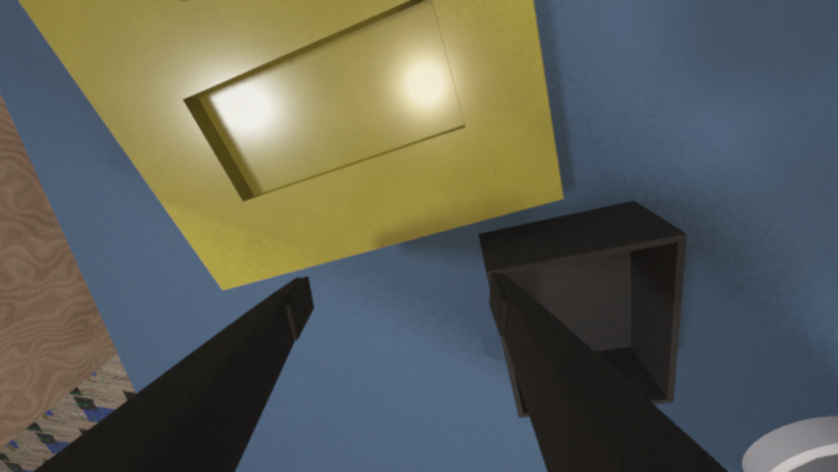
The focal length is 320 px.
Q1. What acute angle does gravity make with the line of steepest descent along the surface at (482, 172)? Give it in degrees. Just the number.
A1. 90

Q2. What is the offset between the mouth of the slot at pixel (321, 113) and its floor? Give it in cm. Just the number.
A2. 1.1

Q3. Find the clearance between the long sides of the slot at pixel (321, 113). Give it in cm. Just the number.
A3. 5.2

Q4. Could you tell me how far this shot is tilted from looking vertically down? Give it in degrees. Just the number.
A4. 26

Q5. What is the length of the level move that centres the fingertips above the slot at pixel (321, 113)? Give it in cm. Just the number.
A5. 8.0

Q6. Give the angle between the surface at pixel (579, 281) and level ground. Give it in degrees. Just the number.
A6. 0

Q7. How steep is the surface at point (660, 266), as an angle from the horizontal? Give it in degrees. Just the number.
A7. 90

